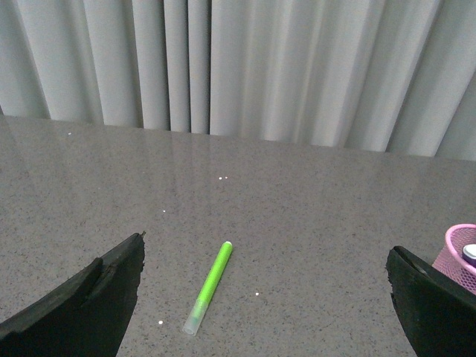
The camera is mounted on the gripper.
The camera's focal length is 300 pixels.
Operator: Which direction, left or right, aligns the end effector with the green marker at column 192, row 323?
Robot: Left.
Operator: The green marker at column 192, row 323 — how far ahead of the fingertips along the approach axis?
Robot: 12.1cm.
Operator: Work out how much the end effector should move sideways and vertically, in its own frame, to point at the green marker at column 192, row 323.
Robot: Left 5.7cm, down 21.8cm.
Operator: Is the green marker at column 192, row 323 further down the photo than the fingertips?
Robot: Yes.
